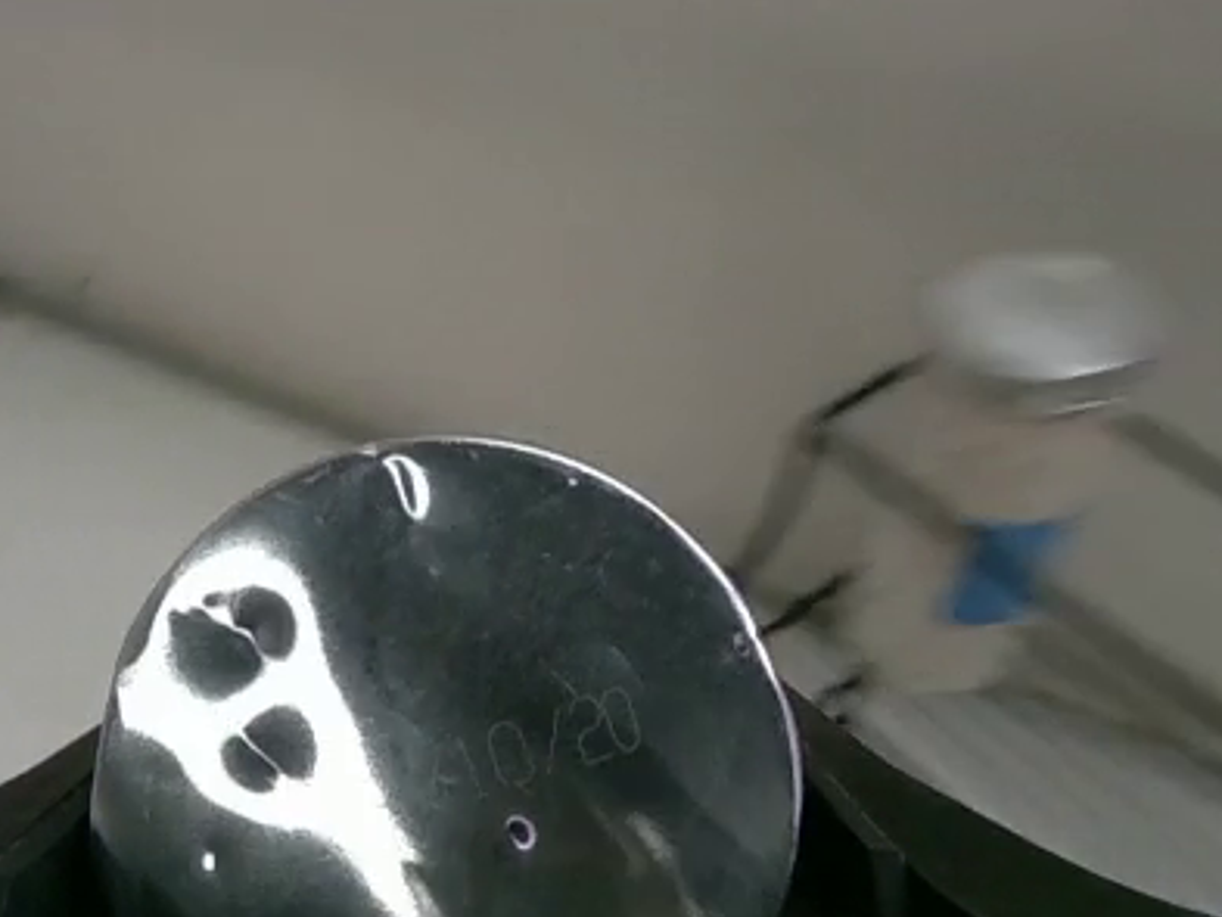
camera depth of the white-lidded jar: 33 centimeters
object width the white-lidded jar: 5 centimeters
